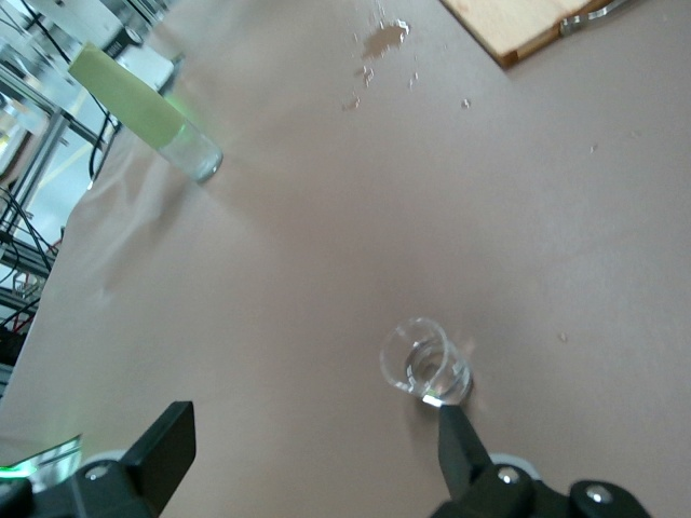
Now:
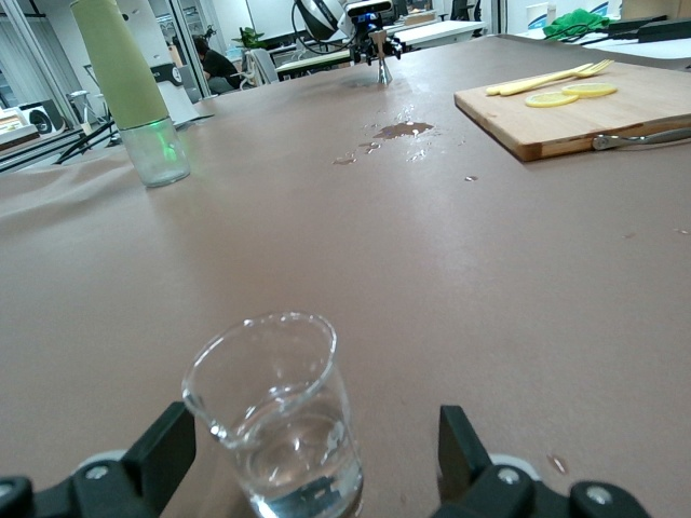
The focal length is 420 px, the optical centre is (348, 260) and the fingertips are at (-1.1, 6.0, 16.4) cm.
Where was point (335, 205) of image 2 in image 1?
[370, 165]
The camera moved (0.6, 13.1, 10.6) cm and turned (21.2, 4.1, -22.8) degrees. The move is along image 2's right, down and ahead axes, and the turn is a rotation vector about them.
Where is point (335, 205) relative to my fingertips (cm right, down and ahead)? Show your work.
In image 1: (370, 165)
Lens distortion: small
With the camera's turn undone = (370, 165) rotated by (-21.2, -4.1, 22.8) degrees = (344, 328)
Shift in y = 328 - 205 = 123 px
Pixels from centre = 328 - 260 = 68 px
Depth = (focal length * move down - pixels from centre * move ahead) / shift = (420 * 13.1 - 68 * 10.6) / 123 = (5502 - 720.8) / 123 = 4781.2 / 123 = 38.9 cm
Right of the camera = (x - centre x) * depth / focal length = (335 - 348) * 38.9 / 420 = -1.2 cm
Down from the camera = (y - centre y) * depth / focal length = (205 - 260) * 38.9 / 420 = -5.1 cm
From the fingertips = (right, down, depth) - fingertips = (-1.2, -5.1, 38.9) - (-1.1, 6.0, 16.4) = (-0.1, -11.1, 22.5) cm
Between the fingers? no
